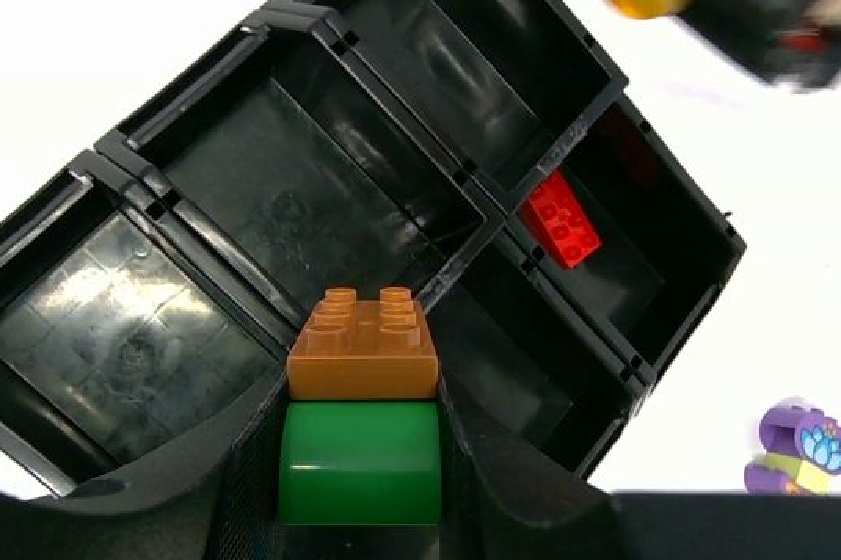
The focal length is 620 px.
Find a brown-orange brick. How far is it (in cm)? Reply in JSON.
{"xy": [363, 341], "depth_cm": 13.5}
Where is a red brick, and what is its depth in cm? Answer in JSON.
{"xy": [562, 221], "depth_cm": 41.4}
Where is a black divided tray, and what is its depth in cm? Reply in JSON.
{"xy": [96, 168], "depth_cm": 29.3}
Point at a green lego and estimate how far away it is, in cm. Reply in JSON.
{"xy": [363, 465], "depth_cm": 11.3}
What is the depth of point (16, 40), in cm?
33.2
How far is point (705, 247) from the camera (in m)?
0.408
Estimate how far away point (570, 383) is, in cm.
41.0
